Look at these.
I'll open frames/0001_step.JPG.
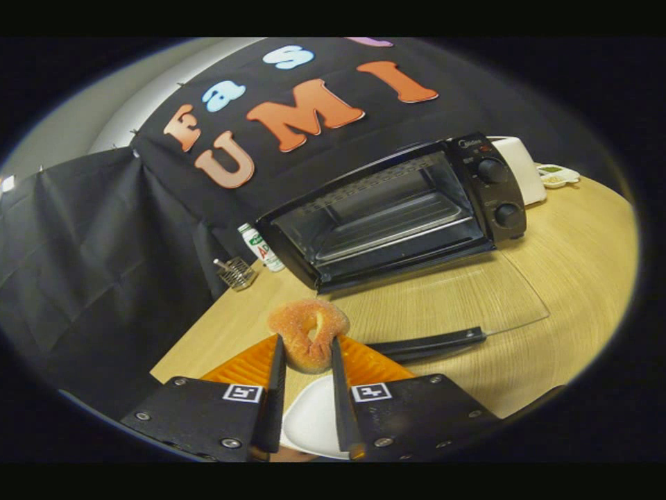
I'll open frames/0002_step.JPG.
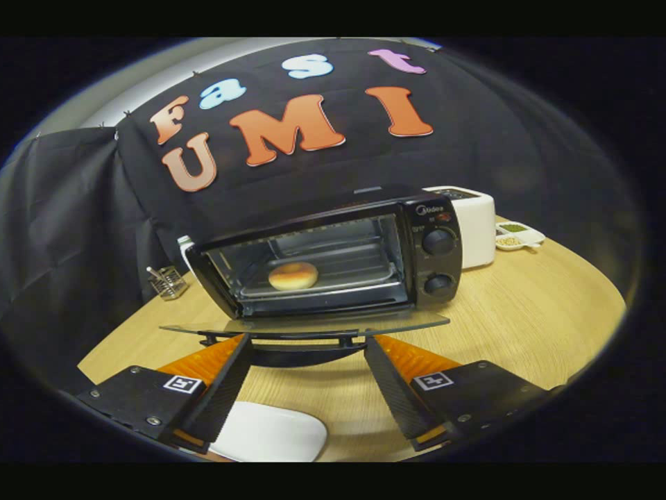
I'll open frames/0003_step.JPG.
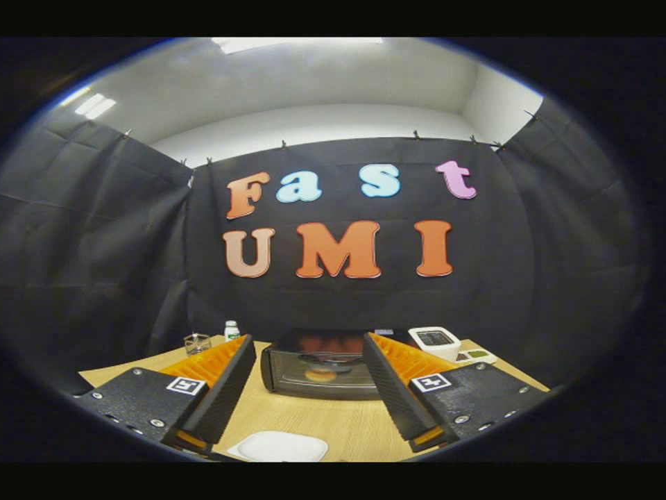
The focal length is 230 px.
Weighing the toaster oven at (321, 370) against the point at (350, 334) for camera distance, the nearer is the toaster oven at (321, 370).
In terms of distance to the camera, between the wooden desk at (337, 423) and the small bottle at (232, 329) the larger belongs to the small bottle.
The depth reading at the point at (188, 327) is 1070 millimetres.
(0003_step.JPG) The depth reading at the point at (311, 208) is 1059 millimetres.
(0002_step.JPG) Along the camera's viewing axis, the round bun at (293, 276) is 338 millimetres out.
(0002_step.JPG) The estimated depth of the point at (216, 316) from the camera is 423 millimetres.
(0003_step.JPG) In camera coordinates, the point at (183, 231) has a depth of 1132 millimetres.
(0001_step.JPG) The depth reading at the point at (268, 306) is 490 millimetres.
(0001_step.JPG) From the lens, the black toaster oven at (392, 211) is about 402 millimetres away.
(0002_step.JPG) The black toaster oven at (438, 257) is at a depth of 234 millimetres.
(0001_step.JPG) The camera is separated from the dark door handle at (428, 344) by 169 millimetres.
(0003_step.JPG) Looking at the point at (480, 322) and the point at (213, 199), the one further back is the point at (213, 199).
